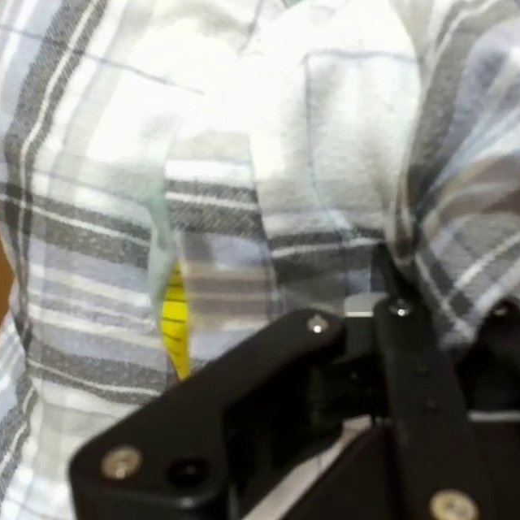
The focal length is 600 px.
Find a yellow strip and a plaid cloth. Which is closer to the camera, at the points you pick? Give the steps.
Yellow strip: pixel (174, 305), depth ≈ 17.1 cm
Plaid cloth: pixel (243, 124), depth ≈ 14.8 cm
Comparison: 14.8 < 17.1
Answer: plaid cloth
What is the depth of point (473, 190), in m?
0.130
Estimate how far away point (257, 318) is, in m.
0.154
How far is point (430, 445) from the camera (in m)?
0.079
